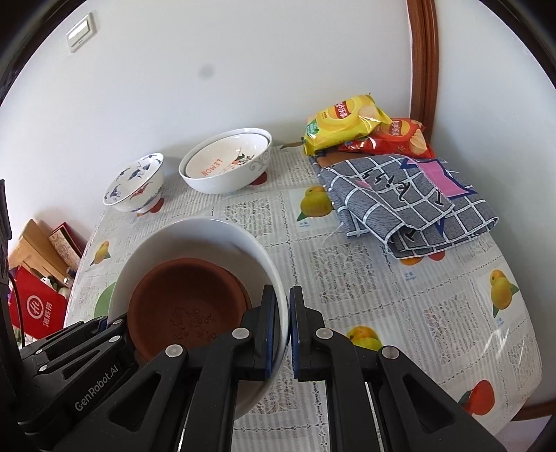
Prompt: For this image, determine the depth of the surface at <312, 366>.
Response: Approx. 65 mm.

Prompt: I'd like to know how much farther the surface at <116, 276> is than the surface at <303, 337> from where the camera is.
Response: Approx. 243 mm.

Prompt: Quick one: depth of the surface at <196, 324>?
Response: Approx. 113 mm.

